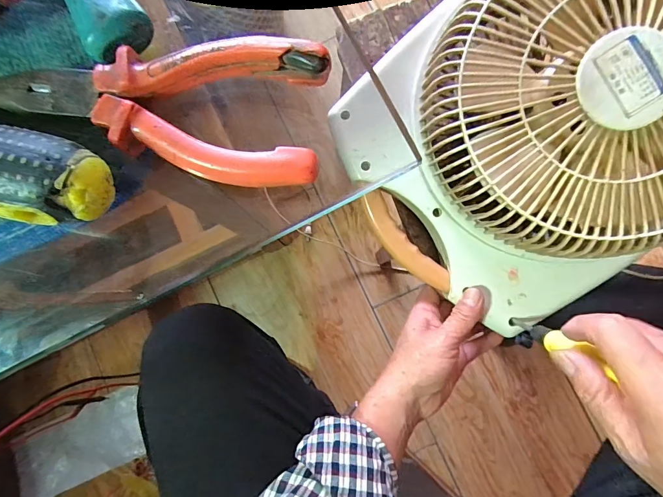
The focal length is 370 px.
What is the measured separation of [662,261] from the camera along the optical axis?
783mm

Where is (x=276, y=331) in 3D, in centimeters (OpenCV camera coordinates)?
(-11.2, 16.8, 74.2)

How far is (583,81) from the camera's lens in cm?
29.3

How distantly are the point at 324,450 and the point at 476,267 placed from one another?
227mm

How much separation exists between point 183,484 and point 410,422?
21.0cm

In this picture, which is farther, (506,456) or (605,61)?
(506,456)

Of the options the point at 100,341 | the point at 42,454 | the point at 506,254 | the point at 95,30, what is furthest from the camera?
the point at 100,341

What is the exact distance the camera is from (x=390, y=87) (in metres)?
0.37

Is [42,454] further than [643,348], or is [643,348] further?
[42,454]

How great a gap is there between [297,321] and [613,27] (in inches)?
24.50

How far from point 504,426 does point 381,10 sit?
747mm

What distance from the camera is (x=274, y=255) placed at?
766 mm

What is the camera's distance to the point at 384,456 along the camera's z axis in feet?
1.03

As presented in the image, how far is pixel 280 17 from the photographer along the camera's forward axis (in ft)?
2.52

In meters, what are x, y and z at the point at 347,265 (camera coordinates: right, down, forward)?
(0.032, 0.035, 0.780)

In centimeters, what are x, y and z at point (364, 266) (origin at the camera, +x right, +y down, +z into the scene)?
(6.8, 3.8, 77.9)

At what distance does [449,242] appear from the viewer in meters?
0.39

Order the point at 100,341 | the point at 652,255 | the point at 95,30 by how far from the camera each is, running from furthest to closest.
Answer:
the point at 652,255
the point at 100,341
the point at 95,30

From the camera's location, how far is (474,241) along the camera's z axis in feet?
1.26

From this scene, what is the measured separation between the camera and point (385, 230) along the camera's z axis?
396 mm

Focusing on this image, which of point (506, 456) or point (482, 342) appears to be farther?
point (506, 456)

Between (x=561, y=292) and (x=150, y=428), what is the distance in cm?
40.7

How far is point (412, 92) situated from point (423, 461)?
0.67m
